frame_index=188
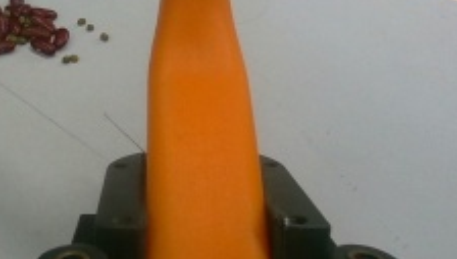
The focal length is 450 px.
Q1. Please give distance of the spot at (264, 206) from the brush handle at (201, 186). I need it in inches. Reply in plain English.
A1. Around 0.5in, point to point.

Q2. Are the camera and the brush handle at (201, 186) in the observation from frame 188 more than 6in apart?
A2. No.

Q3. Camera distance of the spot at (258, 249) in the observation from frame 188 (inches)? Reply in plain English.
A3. About 3.2in from the camera.

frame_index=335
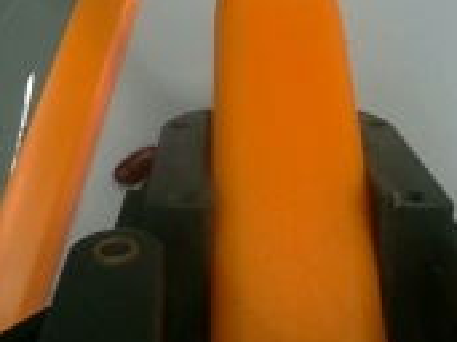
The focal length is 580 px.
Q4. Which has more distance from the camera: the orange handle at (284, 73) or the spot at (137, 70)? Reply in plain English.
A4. That would be the spot at (137, 70).

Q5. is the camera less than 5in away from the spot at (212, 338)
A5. Yes.

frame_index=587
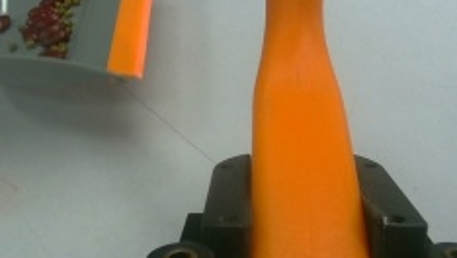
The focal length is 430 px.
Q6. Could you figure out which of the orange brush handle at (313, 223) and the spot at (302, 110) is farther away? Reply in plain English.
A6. The more distant is the spot at (302, 110).

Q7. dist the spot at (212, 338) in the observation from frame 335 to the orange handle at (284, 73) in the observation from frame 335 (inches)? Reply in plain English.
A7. They're about 1.7in apart.

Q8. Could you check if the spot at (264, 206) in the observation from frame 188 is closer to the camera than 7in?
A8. Yes.

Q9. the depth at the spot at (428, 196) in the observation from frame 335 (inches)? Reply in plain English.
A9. 3.1in, roughly.

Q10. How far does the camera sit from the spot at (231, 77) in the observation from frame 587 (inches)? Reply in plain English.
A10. Roughly 11.1in.

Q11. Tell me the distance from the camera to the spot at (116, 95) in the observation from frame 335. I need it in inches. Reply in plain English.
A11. Roughly 6.4in.

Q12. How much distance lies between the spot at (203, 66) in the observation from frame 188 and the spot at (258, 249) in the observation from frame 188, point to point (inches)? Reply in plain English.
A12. Around 2.0in.

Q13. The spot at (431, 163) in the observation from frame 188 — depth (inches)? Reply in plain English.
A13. Estimated at 10.4in.

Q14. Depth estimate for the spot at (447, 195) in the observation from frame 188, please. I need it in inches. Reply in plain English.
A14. 10.0in, roughly.

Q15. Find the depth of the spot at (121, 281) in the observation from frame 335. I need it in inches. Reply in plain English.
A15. Its depth is about 2.6in.

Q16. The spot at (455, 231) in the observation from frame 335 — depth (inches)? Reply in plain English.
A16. Roughly 3.0in from the viewpoint.

